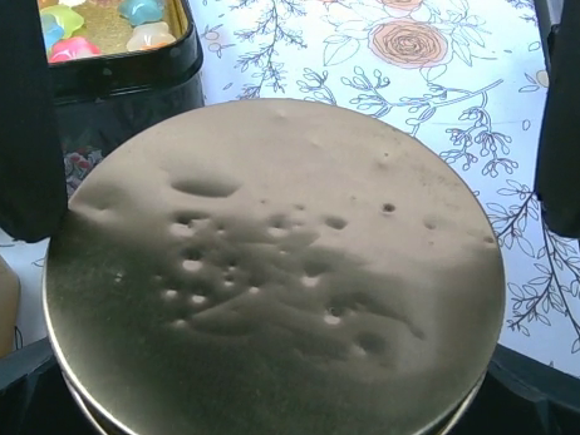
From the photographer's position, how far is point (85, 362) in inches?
2.85

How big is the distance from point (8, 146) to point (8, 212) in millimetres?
10

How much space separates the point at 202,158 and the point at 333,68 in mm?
143

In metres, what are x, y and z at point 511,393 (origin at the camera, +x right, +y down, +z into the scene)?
(0.038, 0.030, 0.082)

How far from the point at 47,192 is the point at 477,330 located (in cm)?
7.6

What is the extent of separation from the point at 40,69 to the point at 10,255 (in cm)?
10.1

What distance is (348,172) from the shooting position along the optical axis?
10.0cm

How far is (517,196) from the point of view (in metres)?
0.188

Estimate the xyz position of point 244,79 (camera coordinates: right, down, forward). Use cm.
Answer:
(-2.0, -6.0, 22.0)

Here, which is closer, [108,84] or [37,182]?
[37,182]

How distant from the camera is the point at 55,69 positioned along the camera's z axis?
0.445 feet

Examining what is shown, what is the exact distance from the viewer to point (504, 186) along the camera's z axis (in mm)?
191

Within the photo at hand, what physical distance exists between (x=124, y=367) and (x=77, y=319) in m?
0.012

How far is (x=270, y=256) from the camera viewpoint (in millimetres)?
86

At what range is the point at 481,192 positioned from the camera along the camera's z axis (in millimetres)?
188

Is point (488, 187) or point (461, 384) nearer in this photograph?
point (461, 384)

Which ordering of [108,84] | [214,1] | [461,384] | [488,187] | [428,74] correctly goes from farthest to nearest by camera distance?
[214,1] → [428,74] → [488,187] → [108,84] → [461,384]

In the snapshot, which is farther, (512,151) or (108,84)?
(512,151)

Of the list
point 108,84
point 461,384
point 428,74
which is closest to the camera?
point 461,384

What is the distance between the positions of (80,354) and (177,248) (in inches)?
0.93

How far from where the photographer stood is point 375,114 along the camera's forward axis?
8.30 inches

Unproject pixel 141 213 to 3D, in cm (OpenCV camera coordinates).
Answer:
(-2.8, -0.1, 9.1)

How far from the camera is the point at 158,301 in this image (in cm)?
8.0
